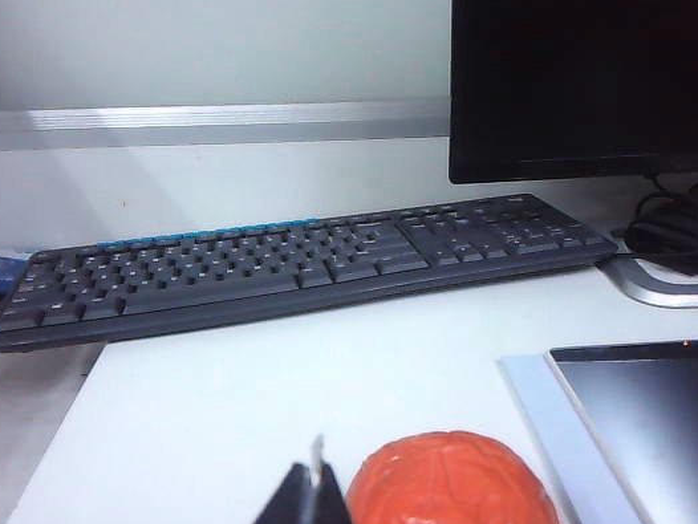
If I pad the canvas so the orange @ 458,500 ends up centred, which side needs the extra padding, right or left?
right
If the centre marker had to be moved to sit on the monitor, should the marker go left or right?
right
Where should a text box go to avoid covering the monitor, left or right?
left
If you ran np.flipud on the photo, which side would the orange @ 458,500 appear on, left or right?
right
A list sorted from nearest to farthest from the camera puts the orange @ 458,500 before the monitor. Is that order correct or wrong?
correct
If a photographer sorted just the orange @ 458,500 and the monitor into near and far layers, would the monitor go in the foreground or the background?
the background
